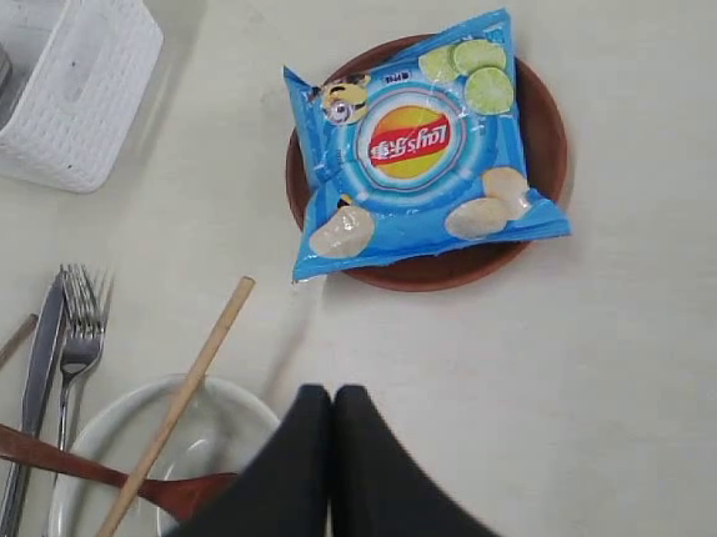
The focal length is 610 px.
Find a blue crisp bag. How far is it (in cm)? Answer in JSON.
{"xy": [412, 144], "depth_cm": 31.1}
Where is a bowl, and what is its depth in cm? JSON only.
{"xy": [226, 423], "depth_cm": 32.0}
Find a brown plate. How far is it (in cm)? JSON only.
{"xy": [451, 269], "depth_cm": 31.4}
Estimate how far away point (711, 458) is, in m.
0.27
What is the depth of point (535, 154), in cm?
32.2
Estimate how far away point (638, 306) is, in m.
0.30
